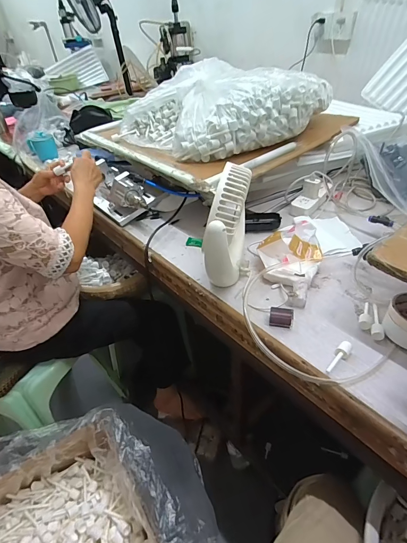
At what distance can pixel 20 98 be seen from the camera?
62.6 cm

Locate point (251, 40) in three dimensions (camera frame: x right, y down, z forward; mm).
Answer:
(271, -1306, 1783)

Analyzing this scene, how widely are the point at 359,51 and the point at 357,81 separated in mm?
106

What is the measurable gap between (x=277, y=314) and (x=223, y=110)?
1.700 feet

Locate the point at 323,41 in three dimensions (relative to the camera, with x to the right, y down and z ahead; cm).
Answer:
(53.0, -102.0, 139.9)

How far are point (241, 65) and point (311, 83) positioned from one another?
130.4 cm

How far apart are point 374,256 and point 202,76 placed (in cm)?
75.9

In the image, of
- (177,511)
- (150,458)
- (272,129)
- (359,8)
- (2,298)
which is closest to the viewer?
(177,511)

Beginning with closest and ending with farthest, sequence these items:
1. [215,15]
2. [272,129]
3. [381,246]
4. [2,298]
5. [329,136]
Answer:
1. [381,246]
2. [2,298]
3. [272,129]
4. [329,136]
5. [215,15]

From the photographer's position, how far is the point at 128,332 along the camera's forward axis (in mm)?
916

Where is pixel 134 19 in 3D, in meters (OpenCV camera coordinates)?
(-0.456, -1.658, 2.078)

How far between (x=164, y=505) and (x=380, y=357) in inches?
17.47

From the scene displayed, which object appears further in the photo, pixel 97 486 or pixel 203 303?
pixel 97 486

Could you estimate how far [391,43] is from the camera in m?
1.215

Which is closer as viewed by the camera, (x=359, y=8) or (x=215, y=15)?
(x=359, y=8)

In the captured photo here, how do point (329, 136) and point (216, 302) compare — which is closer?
point (216, 302)

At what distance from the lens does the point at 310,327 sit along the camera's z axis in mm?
538

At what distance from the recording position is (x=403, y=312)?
53.9 centimetres

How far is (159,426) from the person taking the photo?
72.3cm

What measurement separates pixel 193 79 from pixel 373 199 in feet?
1.994

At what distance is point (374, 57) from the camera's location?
128.1 cm

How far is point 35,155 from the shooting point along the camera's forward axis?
1.249 metres

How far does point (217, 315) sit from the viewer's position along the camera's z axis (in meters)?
0.595
